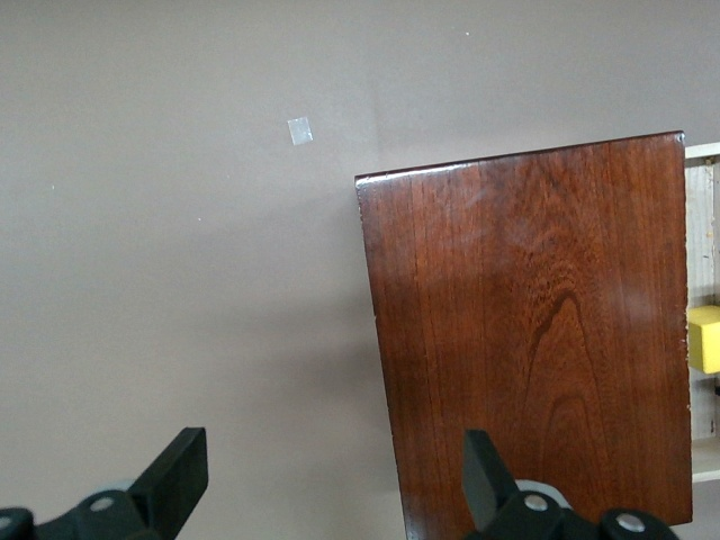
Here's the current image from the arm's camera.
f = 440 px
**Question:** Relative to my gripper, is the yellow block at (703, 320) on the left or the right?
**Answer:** right

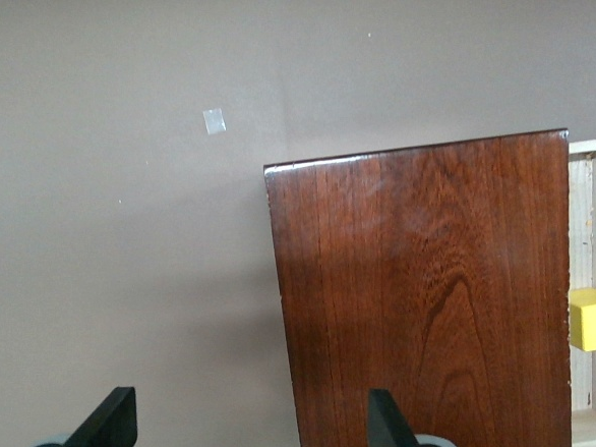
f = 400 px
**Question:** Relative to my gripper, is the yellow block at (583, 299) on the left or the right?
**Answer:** right

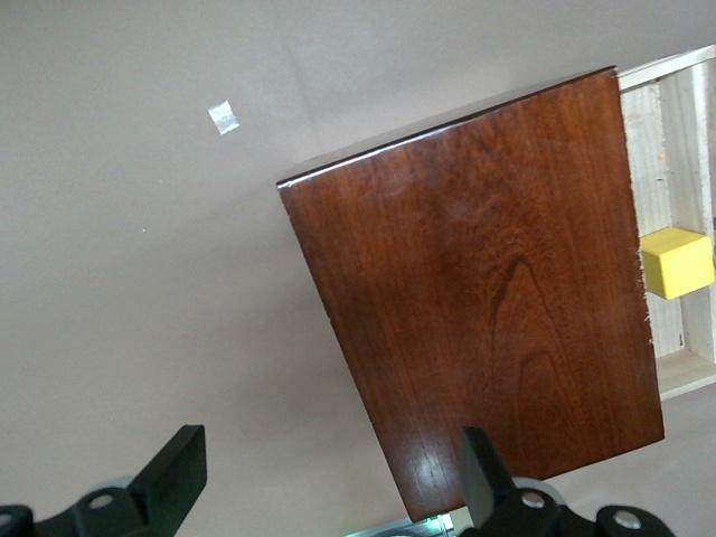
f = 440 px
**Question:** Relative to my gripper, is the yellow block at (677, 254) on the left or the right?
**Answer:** right

